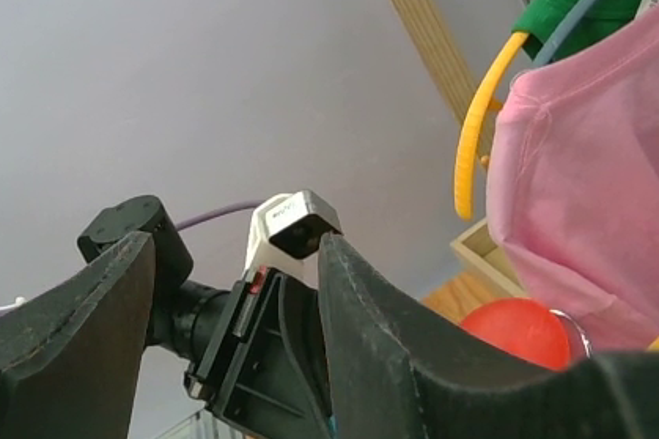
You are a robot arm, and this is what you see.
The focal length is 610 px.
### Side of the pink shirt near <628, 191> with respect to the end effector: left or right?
Right

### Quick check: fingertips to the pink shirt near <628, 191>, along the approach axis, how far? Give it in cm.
12 cm

